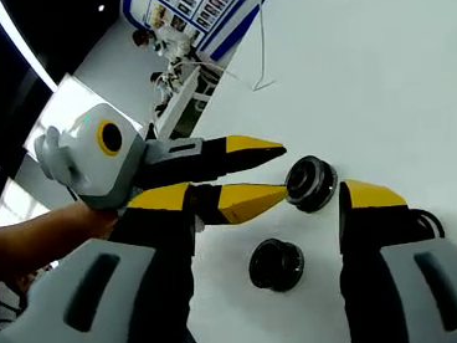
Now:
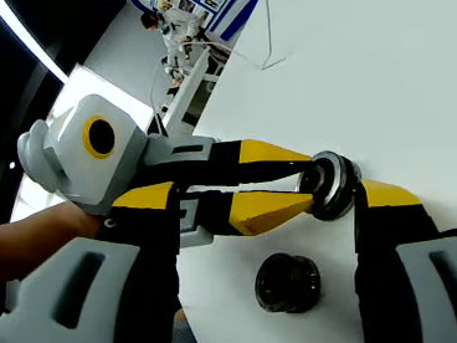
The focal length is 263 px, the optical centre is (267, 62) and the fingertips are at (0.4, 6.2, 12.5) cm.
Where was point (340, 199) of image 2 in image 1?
[319, 192]
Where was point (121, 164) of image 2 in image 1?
[126, 162]
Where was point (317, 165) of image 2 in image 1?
[301, 167]
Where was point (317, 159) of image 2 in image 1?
[302, 162]
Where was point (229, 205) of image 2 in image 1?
[217, 196]
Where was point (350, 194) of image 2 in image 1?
[329, 190]
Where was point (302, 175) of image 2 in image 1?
[289, 174]
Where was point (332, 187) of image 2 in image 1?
[312, 183]
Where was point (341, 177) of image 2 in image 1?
[320, 176]
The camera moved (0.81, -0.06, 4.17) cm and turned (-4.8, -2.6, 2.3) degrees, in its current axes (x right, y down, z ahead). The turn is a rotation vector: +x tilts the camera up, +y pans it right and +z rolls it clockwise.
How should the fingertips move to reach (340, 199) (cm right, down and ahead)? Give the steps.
In image 1: (319, 192)
Lens distortion: large, but it mostly cancels out here
Corrected for the turn = (319, 192) rotated by (4.8, 2.6, -2.3) degrees = (334, 164)
Shift in y = 164 - 199 = -35 px
Pixels from centre = 164 - 62 = 102 px
Depth = (focal length * move down - pixels from centre * move ahead) / shift = (263 * (-0.06) - 102 * 4.17) / (-35) = (-15.78 - 425.34) / (-35) = -441.12 / (-35) = 12.6 cm
Right of the camera ≈ 4.0 cm
Down from the camera ≈ 7.5 cm
From the fingertips = (right, down, depth) - fingertips = (4.0, 7.5, 12.6) - (0.4, 6.2, 12.5) = (3.6, 1.3, 0.1) cm
If I closed now, would that point be between the fingertips? maybe
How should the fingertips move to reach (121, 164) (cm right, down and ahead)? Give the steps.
In image 1: (126, 162)
Lens distortion: too large to triangulate
Depth by eye ≈ 13.9 cm
Right of the camera ≈ -9.3 cm
Down from the camera ≈ 6.5 cm
From the fingertips = (right, down, depth) - fingertips = (-9.3, 6.5, 13.9) - (0.4, 6.2, 12.5) = (-9.7, 0.3, 1.4) cm
If I closed now, would that point be between the fingertips? no
